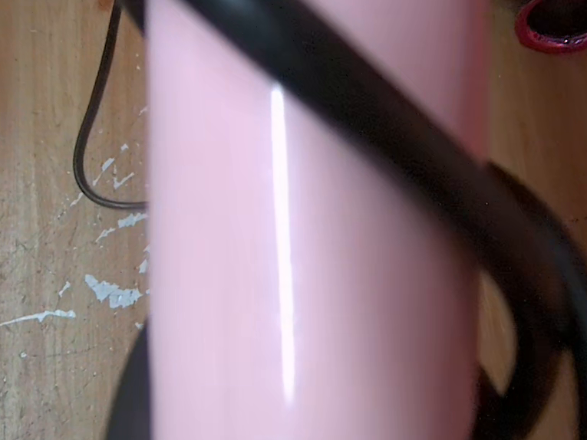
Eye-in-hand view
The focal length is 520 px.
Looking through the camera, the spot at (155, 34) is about 0.062 m away.
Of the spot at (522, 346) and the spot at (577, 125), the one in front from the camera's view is the spot at (522, 346).
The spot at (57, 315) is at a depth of 0.348 m.
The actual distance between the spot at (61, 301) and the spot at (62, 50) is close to 0.174 m.
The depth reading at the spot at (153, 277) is 0.068 m.
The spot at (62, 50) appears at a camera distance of 0.391 m.
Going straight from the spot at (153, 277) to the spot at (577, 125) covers 0.453 m.
